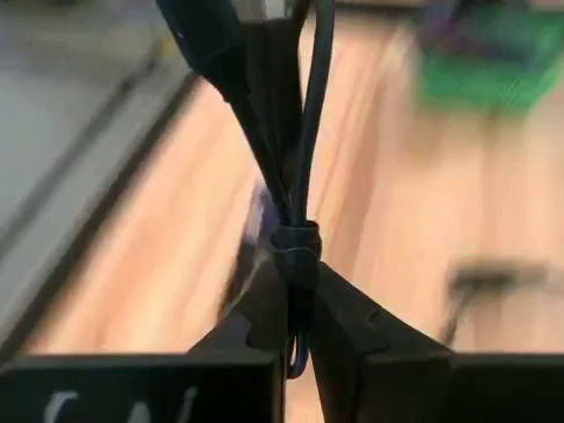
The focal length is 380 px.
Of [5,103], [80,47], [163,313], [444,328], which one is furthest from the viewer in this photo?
[80,47]

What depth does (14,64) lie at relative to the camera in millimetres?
2159

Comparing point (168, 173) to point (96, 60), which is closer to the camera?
point (168, 173)

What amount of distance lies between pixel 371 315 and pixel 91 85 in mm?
2294

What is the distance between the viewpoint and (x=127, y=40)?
7.242ft

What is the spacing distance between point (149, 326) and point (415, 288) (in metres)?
0.252

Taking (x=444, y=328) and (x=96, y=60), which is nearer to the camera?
(x=444, y=328)

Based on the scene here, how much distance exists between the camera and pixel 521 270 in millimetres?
362

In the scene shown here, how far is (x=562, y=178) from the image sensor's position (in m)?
0.418

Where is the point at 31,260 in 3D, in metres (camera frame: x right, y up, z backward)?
(-0.960, -0.187, -1.395)

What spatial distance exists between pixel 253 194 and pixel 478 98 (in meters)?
0.292

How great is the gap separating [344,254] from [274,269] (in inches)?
11.55

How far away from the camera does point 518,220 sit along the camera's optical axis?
39.3 cm

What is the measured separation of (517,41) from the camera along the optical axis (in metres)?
0.447

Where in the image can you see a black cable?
(301,178)

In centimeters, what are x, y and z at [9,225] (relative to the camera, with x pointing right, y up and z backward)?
(-112.0, -5.6, -149.5)

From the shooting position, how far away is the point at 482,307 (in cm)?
34.4

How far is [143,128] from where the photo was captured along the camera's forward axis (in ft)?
1.591
